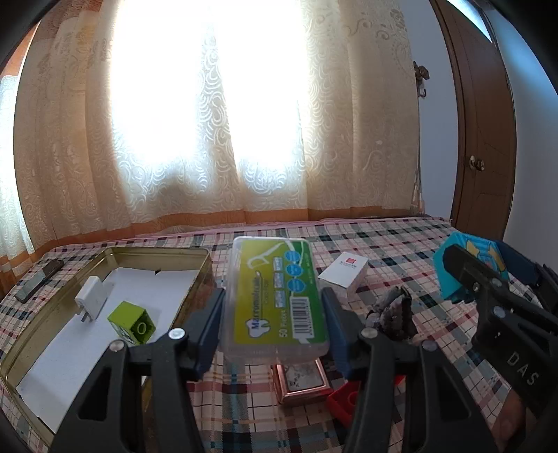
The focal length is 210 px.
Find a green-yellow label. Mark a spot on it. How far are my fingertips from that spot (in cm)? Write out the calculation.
Where the fingertips would meet: pixel (272, 294), depth ≈ 13.1 cm
Green-yellow label: pixel (278, 308), depth ≈ 10.0 cm
Ahead = object depth - fingertip depth = 10.0 - 13.1 = -3.1 cm
Right of the fingertips ≈ 0.3 cm
Down from the fingertips ≈ -0.1 cm
Total distance = √(ahead² + right² + down²) = √((-3.1)² + 0.3² + (-0.1)²) = 3.1 cm
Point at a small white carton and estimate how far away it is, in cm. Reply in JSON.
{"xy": [345, 273], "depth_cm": 25.3}
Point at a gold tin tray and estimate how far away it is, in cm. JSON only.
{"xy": [140, 258], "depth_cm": 28.3}
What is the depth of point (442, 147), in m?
0.505
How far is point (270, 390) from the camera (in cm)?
14.4
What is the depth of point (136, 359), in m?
0.061
